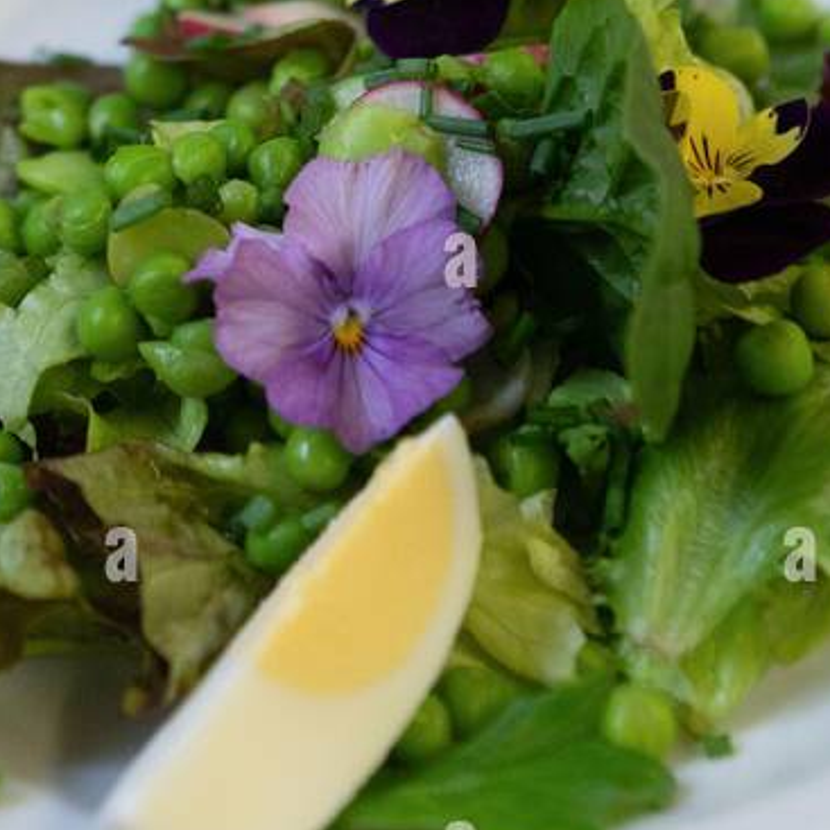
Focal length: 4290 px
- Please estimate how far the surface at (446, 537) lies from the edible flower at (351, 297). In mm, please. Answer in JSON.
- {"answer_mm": 35}
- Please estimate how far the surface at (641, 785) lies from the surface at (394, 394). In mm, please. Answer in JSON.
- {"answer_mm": 59}
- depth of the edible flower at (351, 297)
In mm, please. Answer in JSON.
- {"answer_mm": 552}
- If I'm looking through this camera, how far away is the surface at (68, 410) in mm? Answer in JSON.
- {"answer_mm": 568}
